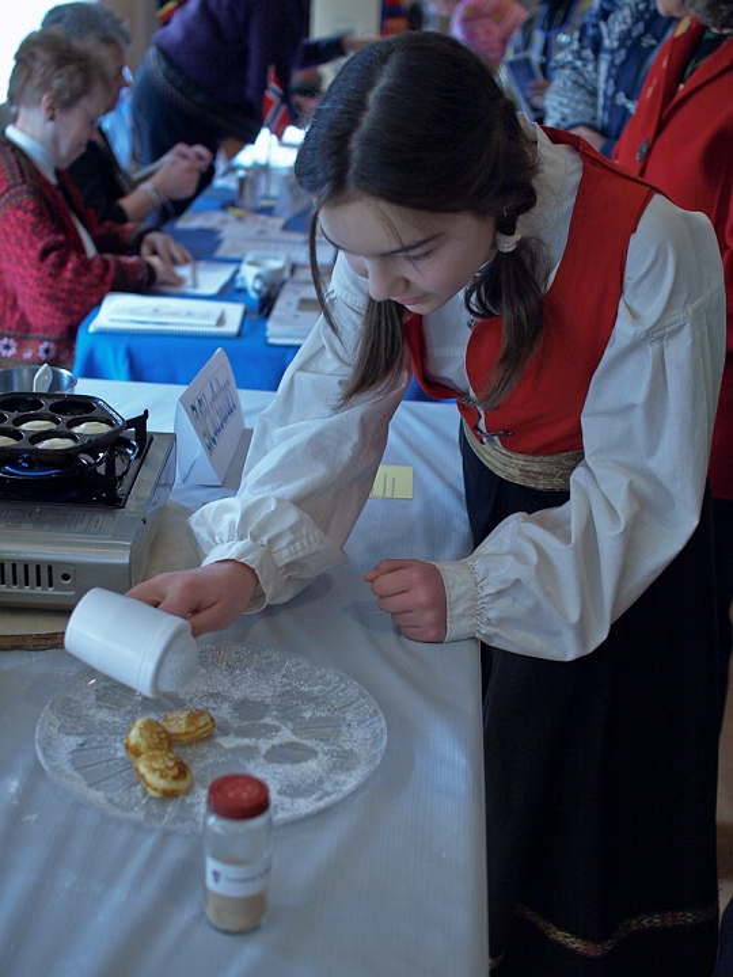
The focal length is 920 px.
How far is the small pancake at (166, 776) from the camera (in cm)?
68.9
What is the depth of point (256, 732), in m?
0.754
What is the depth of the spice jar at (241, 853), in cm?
57.2
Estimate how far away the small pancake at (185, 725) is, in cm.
74.1
